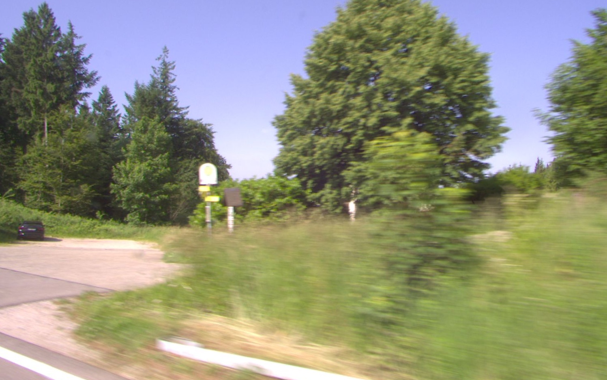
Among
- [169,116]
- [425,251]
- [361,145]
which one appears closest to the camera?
[425,251]

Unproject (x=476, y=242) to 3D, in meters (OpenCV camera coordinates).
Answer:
(2.26, 0.67, 5.03)

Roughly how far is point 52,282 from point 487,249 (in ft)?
25.8

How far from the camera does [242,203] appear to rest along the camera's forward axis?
617 inches

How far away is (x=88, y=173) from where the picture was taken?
54821mm

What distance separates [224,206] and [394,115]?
843cm

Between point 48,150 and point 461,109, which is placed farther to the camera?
point 48,150

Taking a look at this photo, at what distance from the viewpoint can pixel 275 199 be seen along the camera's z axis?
17.3m

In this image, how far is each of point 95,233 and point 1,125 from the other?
37.7 meters

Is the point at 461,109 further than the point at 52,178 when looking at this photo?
No

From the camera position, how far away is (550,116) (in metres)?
14.9

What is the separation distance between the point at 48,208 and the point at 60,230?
8167mm

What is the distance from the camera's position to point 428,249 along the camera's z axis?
4.52 m

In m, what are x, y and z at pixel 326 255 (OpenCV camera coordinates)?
(0.32, 0.86, 5.44)

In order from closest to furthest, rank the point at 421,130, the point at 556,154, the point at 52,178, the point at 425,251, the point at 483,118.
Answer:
the point at 425,251, the point at 556,154, the point at 483,118, the point at 421,130, the point at 52,178

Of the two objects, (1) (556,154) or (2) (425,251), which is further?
(1) (556,154)

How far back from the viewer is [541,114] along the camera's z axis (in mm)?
15224

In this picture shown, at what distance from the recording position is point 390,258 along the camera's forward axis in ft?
15.6

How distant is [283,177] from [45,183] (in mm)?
40440

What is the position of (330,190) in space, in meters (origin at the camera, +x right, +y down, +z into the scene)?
(1.22, 0.03, 17.52)

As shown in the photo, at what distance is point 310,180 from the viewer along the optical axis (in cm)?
1744

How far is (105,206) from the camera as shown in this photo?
56373 millimetres

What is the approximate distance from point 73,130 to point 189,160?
848 inches
